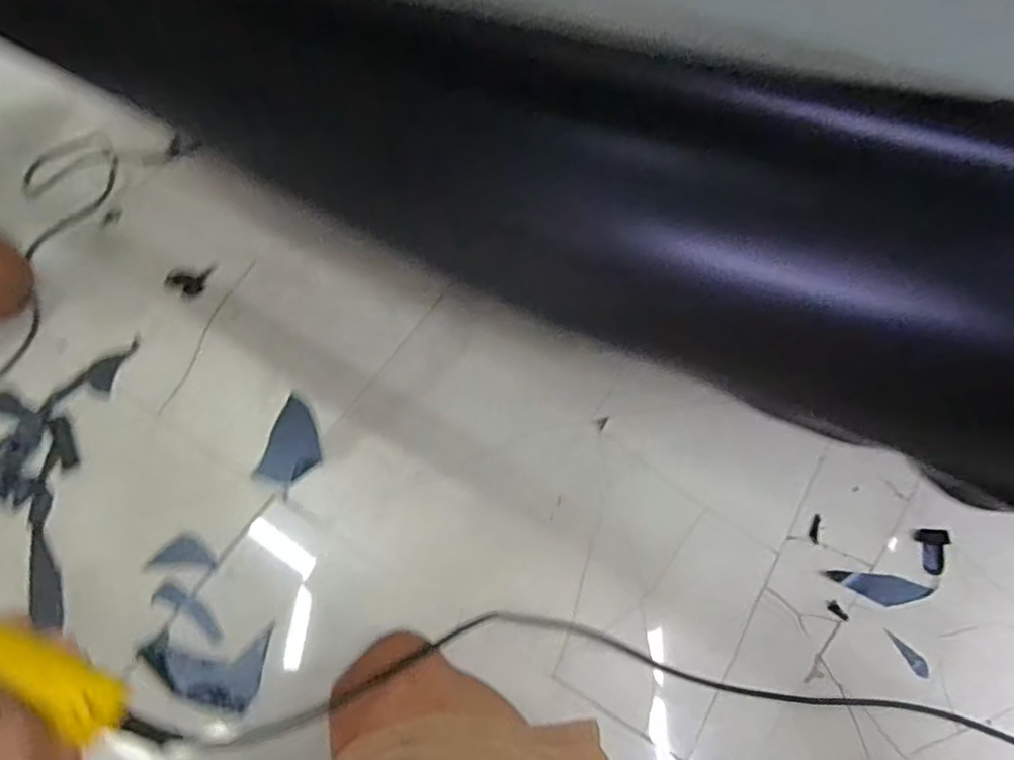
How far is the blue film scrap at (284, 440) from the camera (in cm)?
86.3
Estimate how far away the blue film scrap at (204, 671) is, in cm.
72.6
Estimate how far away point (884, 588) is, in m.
0.74
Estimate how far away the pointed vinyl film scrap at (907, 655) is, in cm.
71.4
